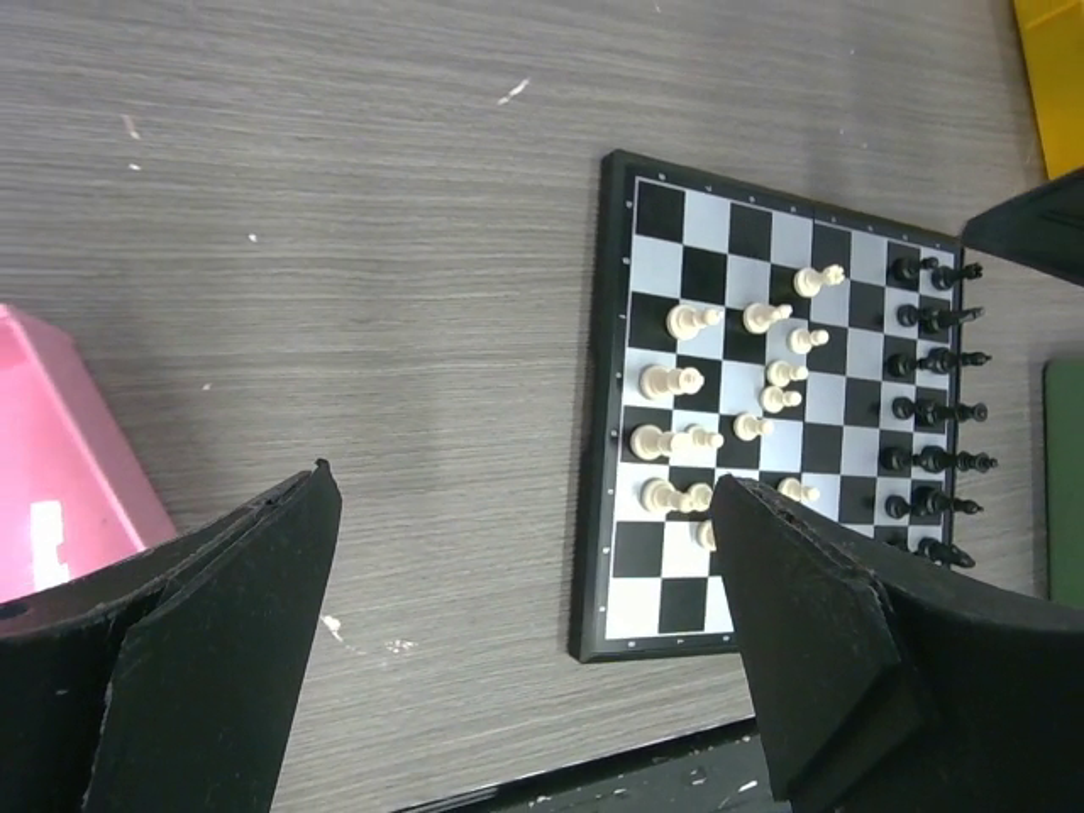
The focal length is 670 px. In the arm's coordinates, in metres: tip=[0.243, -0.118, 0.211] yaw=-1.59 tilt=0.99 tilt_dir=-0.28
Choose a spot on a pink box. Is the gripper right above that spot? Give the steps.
Pink box: at (80, 508)
Going straight down, the gripper lands at: (387, 468)
Offset right in the image ≈ -0.131 m
Offset up in the image ≈ -0.017 m
Image right, in the arm's axes = (cos(yaw), sin(yaw)) = (cos(-1.59), sin(-1.59)) = (-0.019, -1.000)
Image up, in the arm's axes = (-sin(yaw), cos(yaw)) = (1.000, -0.019)
Move = offset right · image right + offset up · image up = -0.131 · (-0.019, -1.000) + (-0.017) · (1.000, -0.019) = (-0.015, 0.131) m
New position = tip + move = (0.243, -0.118) + (-0.015, 0.131) = (0.228, 0.013) m
Distance to move = √((-0.015)² + 0.131²) = 0.132 m
Lined up (within 0.02 m)? 0.132 ≥ 0.02, so no
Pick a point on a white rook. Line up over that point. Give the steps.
White rook: at (661, 381)
Going straight down, the gripper lands at: (387, 468)
Offset right in the image ≈ 0.139 m
Offset up in the image ≈ 0.046 m
Image right, in the arm's axes = (cos(yaw), sin(yaw)) = (cos(-1.59), sin(-1.59)) = (-0.019, -1.000)
Image up, in the arm's axes = (-sin(yaw), cos(yaw)) = (1.000, -0.019)
Move = offset right · image right + offset up · image up = 0.139 · (-0.019, -1.000) + 0.046 · (1.000, -0.019) = (0.043, -0.140) m
New position = tip + move = (0.243, -0.118) + (0.043, -0.140) = (0.286, -0.258) m
Distance to move = √(0.043² + (-0.140)²) = 0.146 m
Lined up already (within 0.02 m)? 0.146 ≥ 0.02, so no
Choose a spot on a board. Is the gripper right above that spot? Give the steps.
Board: at (698, 237)
Going straight down, the gripper lands at: (387, 468)
Offset right in the image ≈ 0.171 m
Offset up in the image ≈ 0.131 m
Image right, in the arm's axes = (cos(yaw), sin(yaw)) = (cos(-1.59), sin(-1.59)) = (-0.019, -1.000)
Image up, in the arm's axes = (-sin(yaw), cos(yaw)) = (1.000, -0.019)
Move = offset right · image right + offset up · image up = 0.171 · (-0.019, -1.000) + 0.131 · (1.000, -0.019) = (0.128, -0.173) m
New position = tip + move = (0.243, -0.118) + (0.128, -0.173) = (0.371, -0.291) m
Distance to move = √(0.128² + (-0.173)²) = 0.215 m
Lined up (within 0.02 m)? 0.215 ≥ 0.02, so no
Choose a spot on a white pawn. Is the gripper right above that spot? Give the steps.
White pawn: at (686, 320)
Going straight down, the gripper lands at: (387, 468)
Offset right in the image ≈ 0.155 m
Offset up in the image ≈ 0.080 m
Image right, in the arm's axes = (cos(yaw), sin(yaw)) = (cos(-1.59), sin(-1.59)) = (-0.019, -1.000)
Image up, in the arm's axes = (-sin(yaw), cos(yaw)) = (1.000, -0.019)
Move = offset right · image right + offset up · image up = 0.155 · (-0.019, -1.000) + 0.080 · (1.000, -0.019) = (0.077, -0.157) m
New position = tip + move = (0.243, -0.118) + (0.077, -0.157) = (0.320, -0.275) m
Distance to move = √(0.077² + (-0.157)²) = 0.175 m
Lined up (within 0.02 m)? 0.175 ≥ 0.02, so no
